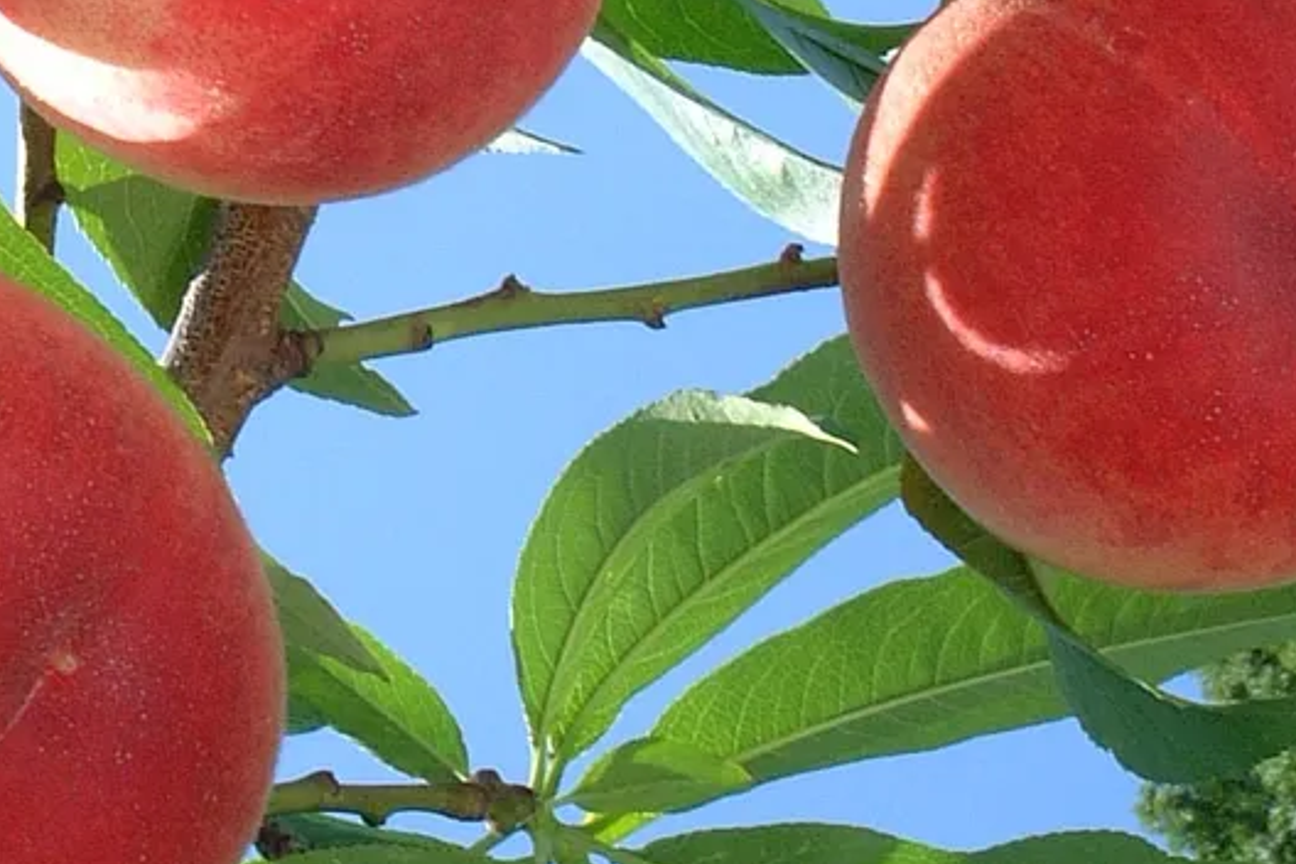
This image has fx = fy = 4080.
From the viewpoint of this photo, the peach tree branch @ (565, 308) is 43.4 centimetres away.
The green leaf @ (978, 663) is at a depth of 48.6 centimetres.
